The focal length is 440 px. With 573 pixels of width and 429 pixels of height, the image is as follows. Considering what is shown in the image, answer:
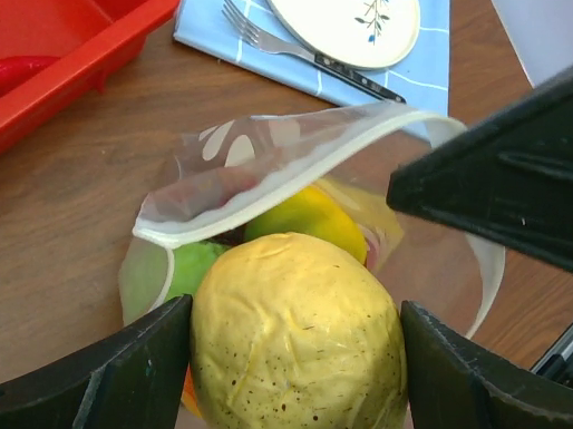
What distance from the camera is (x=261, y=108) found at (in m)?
0.410

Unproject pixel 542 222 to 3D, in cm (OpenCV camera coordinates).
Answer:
(7.2, 0.2, 11.7)

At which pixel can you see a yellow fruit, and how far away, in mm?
(291, 400), 111 mm

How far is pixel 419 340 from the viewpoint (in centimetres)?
11.5

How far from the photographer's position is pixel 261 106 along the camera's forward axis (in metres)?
0.410

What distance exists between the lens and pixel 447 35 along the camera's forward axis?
0.534m

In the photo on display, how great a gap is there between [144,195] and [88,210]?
0.041 m

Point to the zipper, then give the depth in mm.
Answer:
(278, 193), 132 mm

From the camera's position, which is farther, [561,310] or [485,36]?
[485,36]

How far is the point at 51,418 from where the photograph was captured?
6.9 centimetres

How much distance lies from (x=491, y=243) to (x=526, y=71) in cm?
60.1

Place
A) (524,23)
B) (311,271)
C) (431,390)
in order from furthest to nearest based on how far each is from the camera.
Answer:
1. (524,23)
2. (311,271)
3. (431,390)

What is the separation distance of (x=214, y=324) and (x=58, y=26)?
12.68 inches

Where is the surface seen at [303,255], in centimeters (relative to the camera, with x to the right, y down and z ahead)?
(0.5, 1.3, 13.1)

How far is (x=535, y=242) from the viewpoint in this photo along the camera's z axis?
118 mm

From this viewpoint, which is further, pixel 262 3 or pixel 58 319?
pixel 262 3

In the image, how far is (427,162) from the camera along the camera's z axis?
12.9 centimetres

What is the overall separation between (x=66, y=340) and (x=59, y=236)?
2.83 inches

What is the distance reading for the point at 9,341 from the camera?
0.947 feet
